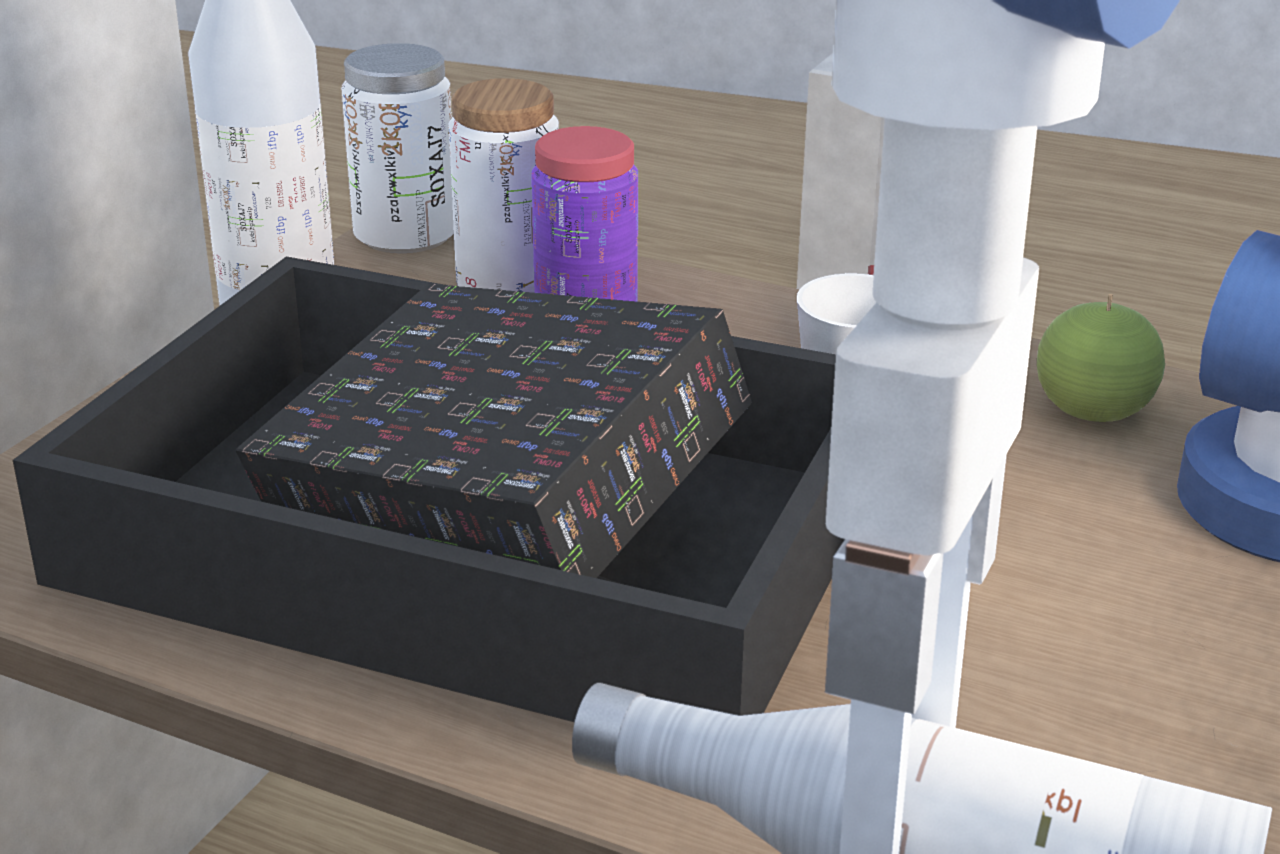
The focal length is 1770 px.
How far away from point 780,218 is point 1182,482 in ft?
6.567

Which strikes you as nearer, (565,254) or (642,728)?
(642,728)

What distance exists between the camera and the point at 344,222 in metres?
2.916

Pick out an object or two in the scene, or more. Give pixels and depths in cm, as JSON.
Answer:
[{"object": "bottle", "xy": [941, 789], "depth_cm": 56.7}]

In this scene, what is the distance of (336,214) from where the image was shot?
2.944 metres

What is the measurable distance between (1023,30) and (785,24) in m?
3.004

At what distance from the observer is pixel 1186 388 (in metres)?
1.103

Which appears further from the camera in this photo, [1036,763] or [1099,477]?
[1099,477]

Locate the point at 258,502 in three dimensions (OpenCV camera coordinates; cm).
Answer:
(-18.2, 3.6, 84.1)

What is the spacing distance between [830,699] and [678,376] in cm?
17.2

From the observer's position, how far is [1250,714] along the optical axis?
828mm

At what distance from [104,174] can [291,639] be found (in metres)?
0.605

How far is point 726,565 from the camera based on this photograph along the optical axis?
925 millimetres

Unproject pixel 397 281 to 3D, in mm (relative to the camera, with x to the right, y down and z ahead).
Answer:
(-145, -87, 1053)

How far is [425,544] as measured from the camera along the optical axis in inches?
31.94

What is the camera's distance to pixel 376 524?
878 mm

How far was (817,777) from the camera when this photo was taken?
1.901ft

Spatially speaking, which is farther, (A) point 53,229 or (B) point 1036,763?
(A) point 53,229
